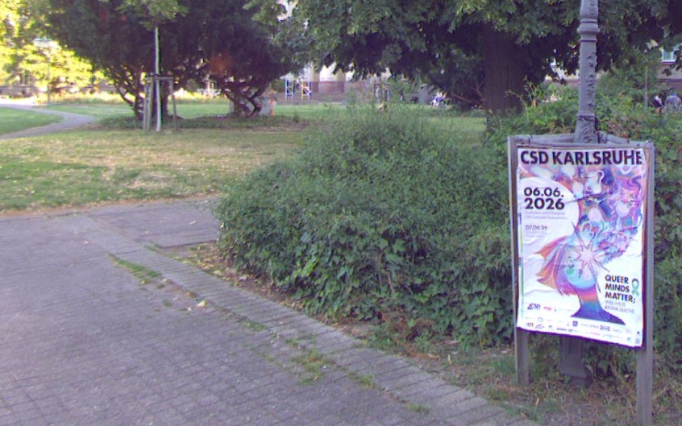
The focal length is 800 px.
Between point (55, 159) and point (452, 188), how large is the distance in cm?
865

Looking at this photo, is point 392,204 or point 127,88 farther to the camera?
point 127,88

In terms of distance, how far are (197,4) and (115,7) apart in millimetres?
2214

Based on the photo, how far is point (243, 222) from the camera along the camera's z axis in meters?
6.00

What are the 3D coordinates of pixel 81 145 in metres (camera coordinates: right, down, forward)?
(-4.56, -1.19, 14.93)

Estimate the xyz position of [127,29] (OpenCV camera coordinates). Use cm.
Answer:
(-522, -437, 2015)

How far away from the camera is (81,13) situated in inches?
766

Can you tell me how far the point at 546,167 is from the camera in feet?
12.1

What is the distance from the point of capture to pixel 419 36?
13885mm

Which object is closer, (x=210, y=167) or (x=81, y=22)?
(x=210, y=167)

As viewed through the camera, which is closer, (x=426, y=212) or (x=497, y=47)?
(x=426, y=212)

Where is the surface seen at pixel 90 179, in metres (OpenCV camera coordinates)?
(-3.16, -0.44, 10.76)

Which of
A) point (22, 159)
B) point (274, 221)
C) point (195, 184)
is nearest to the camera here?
point (274, 221)

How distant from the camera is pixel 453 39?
15.4 m

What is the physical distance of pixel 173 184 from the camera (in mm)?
10473

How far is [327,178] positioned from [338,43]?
267 inches

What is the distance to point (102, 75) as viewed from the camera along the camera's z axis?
20963 millimetres

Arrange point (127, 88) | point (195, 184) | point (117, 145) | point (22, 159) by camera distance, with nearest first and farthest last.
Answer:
point (195, 184) < point (22, 159) < point (117, 145) < point (127, 88)

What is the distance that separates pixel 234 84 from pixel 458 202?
1964cm

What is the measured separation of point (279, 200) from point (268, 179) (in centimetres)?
124

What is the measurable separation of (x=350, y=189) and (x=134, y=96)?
1879 centimetres

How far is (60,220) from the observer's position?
865 cm

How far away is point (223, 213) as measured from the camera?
594 centimetres
